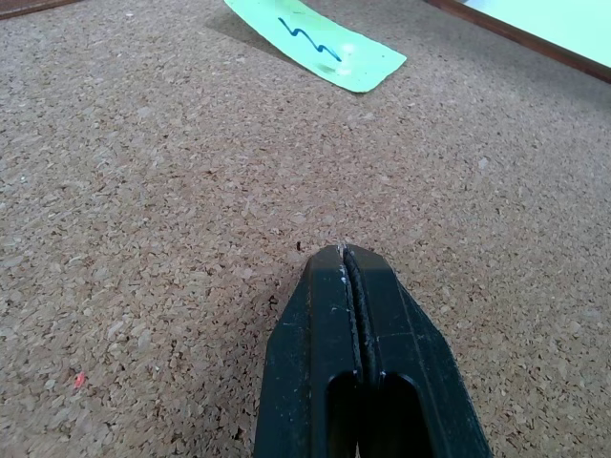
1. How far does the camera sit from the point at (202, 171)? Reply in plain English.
The z-distance from the camera to the point at (202, 171) is 4.9 inches.
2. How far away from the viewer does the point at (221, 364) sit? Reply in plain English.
The point at (221, 364) appears at a camera distance of 3.5 inches.
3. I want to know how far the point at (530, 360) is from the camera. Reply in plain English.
The distance between the camera and the point at (530, 360) comes out to 4.1 inches.
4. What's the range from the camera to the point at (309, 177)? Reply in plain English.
From the lens, the point at (309, 177) is about 5.1 inches away.
